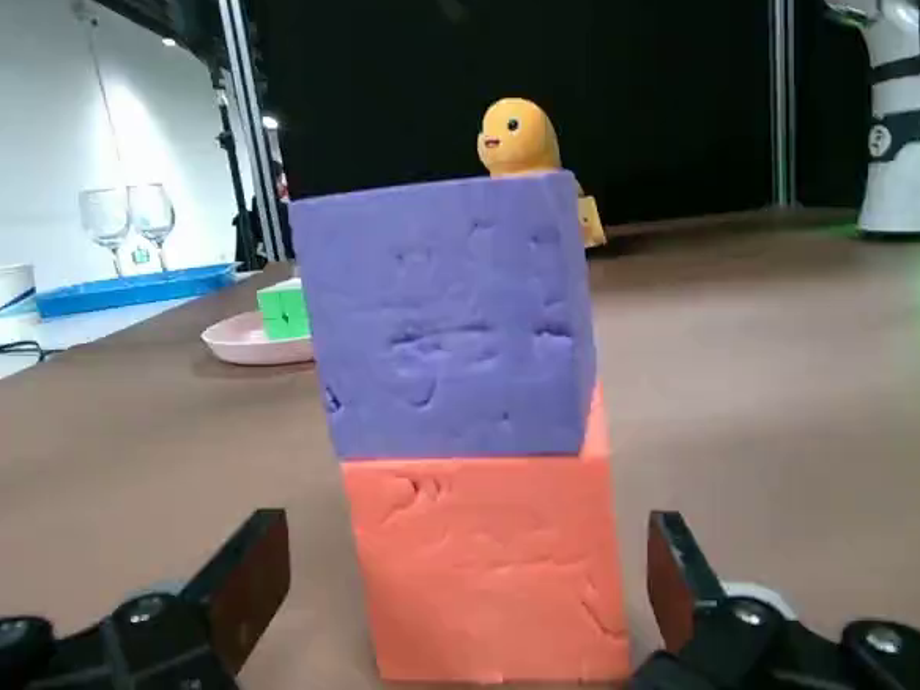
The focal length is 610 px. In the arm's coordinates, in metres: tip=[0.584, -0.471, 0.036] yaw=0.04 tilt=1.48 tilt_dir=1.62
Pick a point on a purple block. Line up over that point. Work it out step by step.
Purple block: at (448, 320)
Spot straight below the gripper: (493, 646)
Error right in the picture ≈ 0.003 m
Error up in the picture ≈ -0.013 m (measured parallel to the ground, though from here the point appears above the landing spot)
Picture right, in the arm's axes = (cos(yaw), sin(yaw)) = (cos(0.04), sin(0.04)) = (0.999, 0.040)
Picture up, in the arm's axes = (-sin(yaw), cos(yaw)) = (-0.040, 0.999)
Move = error right * picture right + error up * picture up = 0.003 * (0.999, 0.040) + (-0.013) * (-0.040, 0.999) = (0.004, -0.013) m
New position = tip + move = (0.584, -0.471) + (0.004, -0.013) = (0.588, -0.484) m
Distance to move = sqrt(0.004^2 + (-0.013)^2) = 0.014 m
Lined up already (within 0.02 m)? 0.014 < 0.02, so yes
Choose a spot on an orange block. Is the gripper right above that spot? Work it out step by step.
Orange block: at (479, 586)
Spot straight below the gripper: (493, 646)
Error right in the picture ≈ 0.001 m
Error up in the picture ≈ -0.013 m (measured parallel to the ground, though from here the point appears above the landing spot)
Picture right, in the arm's axes = (cos(yaw), sin(yaw)) = (cos(0.04), sin(0.04)) = (0.999, 0.040)
Picture up, in the arm's axes = (-sin(yaw), cos(yaw)) = (-0.040, 0.999)
Move = error right * picture right + error up * picture up = 0.001 * (0.999, 0.040) + (-0.013) * (-0.040, 0.999) = (0.002, -0.013) m
New position = tip + move = (0.584, -0.471) + (0.002, -0.013) = (0.586, -0.484) m
Distance to move = sqrt(0.002^2 + (-0.013)^2) = 0.013 m
Lined up (within 0.02 m)? 0.013 < 0.02, so yes
